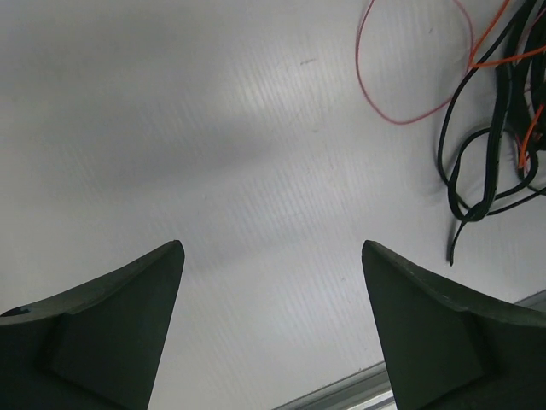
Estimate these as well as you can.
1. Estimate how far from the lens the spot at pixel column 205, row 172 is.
approx. 22.0 centimeters
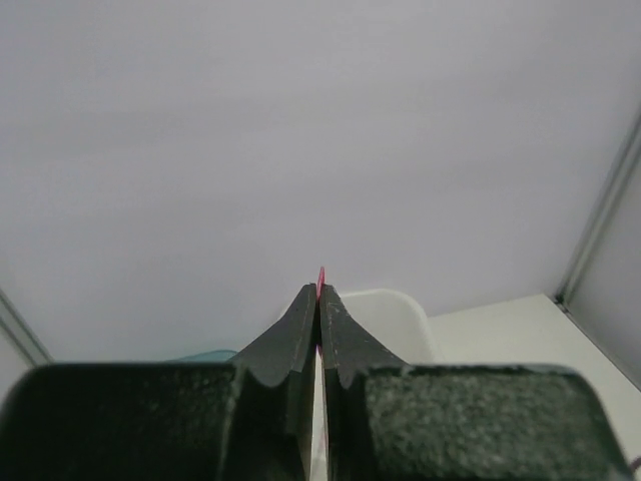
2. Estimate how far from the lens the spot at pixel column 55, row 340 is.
approx. 75.4 centimeters
